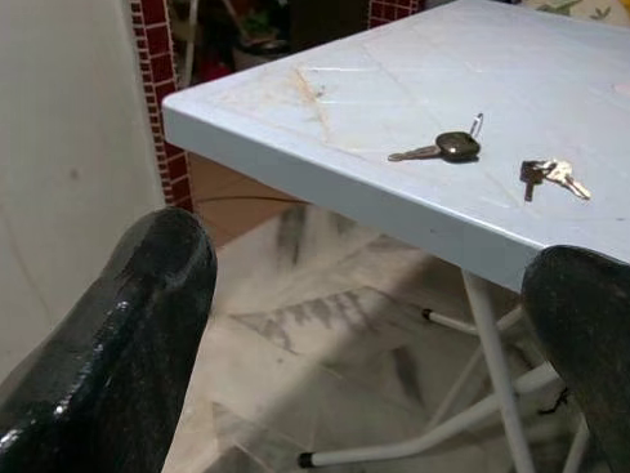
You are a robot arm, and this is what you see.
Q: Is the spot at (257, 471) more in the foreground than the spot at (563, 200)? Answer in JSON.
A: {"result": false}
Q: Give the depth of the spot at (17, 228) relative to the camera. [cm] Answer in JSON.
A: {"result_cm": 89.1}
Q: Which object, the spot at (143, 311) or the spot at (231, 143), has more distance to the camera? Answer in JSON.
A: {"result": "spot at (231, 143)"}
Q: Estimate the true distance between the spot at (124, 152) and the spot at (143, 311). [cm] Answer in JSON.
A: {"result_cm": 97.6}
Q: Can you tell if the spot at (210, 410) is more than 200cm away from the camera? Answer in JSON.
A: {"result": false}
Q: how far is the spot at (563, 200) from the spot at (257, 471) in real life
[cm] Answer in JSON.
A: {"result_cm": 80.1}
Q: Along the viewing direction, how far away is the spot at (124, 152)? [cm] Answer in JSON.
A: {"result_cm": 97.5}
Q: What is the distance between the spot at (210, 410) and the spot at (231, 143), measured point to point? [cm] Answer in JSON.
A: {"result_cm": 74.5}
